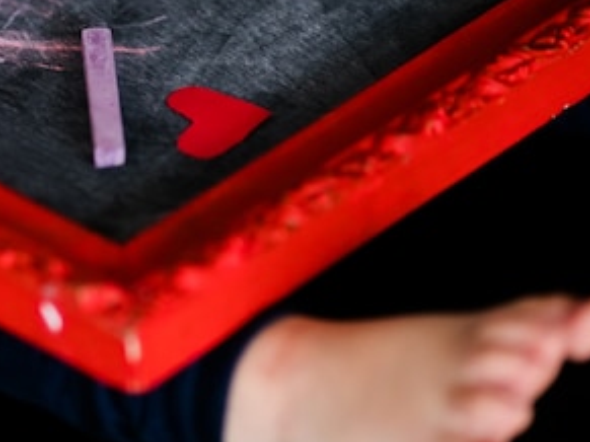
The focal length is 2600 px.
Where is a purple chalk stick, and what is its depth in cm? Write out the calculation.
Location: (104, 96)
Edge pixels: (96, 27), (110, 165)
Size in pixels = sqrt((110 - 96)^2 + (165 - 27)^2) = 139 px
Real size: about 5.1 cm
Depth = focal length * real size / size in pixels = 2600 * 5.1 / 139 = 95.4 cm
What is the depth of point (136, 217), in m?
0.911
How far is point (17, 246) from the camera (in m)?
0.886
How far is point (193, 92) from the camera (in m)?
0.968
